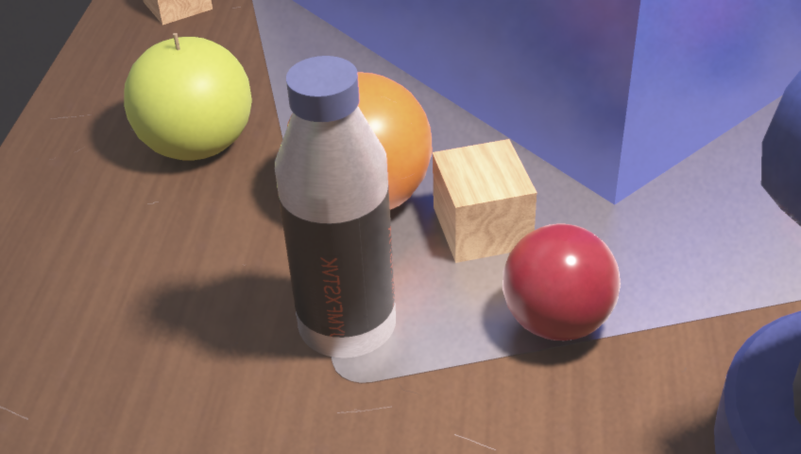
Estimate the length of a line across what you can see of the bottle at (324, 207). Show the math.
Physical size ≈ 4.9 cm
Endpoints: (280, 210), (389, 203)
Size in pixels = √((389 - 280)² + (210 - 203)²) = 109 px
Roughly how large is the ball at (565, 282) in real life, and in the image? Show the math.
Physical size ≈ 5.5 cm
Endpoints: (502, 282), (620, 282)
Size in pixels = 620 - 502 = 118 px
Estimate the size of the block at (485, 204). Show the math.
Physical size ≈ 6.1 cm
Endpoints: (475, 144), (495, 254)
Size in pixels = √((495 - 475)² + (254 - 144)²) = 112 px
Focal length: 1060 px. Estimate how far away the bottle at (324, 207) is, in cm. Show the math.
Depth = focal length × physical size / size in pixels = 1060 × 4.9 / 109 = 47.7 cm
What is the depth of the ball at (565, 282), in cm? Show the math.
Depth = focal length × physical size / size in pixels = 1060 × 5.5 / 118 = 49.4 cm
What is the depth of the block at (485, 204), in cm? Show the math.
Depth = focal length × physical size / size in pixels = 1060 × 6.1 / 112 = 57.7 cm
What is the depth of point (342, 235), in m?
0.47
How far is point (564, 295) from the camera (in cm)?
49.0
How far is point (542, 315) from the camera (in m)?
0.50
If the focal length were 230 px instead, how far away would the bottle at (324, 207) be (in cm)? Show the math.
Depth = focal length × physical size / size in pixels = 230 × 4.9 / 109 = 10.3 cm
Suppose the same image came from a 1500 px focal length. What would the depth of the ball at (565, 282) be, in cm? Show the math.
Depth = focal length × physical size / size in pixels = 1500 × 5.5 / 118 = 69.9 cm
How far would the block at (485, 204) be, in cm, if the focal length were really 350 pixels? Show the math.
Depth = focal length × physical size / size in pixels = 350 × 6.1 / 112 = 19.1 cm
